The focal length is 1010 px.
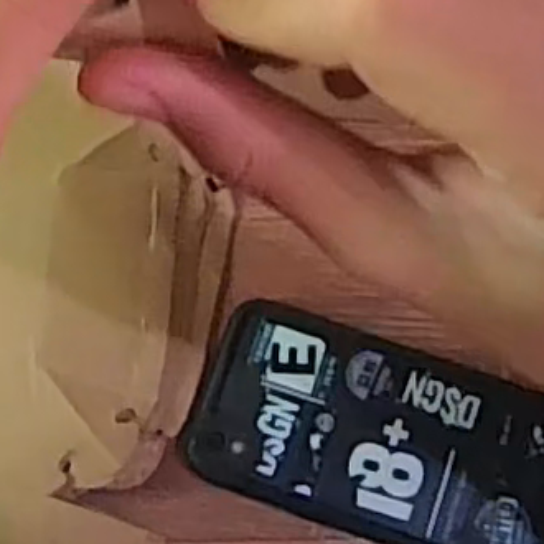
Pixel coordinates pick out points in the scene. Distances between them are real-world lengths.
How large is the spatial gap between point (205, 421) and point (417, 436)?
0.267 ft

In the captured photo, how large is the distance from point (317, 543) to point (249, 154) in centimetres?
25.1

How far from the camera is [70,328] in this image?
1.211 feet

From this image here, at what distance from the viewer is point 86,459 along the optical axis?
365 millimetres

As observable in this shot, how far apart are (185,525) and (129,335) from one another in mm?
75

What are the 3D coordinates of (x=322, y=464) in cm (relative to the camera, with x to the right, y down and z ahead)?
(1.9, 7.3, 38.2)

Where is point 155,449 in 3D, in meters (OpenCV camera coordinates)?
(-0.045, 0.068, 0.383)

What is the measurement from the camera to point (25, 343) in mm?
364

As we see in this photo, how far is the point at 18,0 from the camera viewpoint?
12.7 cm

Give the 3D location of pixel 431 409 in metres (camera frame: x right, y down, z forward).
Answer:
(0.061, 0.053, 0.389)

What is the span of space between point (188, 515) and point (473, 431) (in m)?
0.114

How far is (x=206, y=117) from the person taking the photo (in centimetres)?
15.6

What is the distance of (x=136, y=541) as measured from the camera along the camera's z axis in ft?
1.217

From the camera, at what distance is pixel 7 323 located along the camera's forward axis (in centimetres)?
36.3

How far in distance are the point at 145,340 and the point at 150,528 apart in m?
0.071

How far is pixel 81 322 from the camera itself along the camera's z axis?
0.371 meters

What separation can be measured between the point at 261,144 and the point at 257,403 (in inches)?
9.45

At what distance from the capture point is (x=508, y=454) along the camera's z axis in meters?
0.388
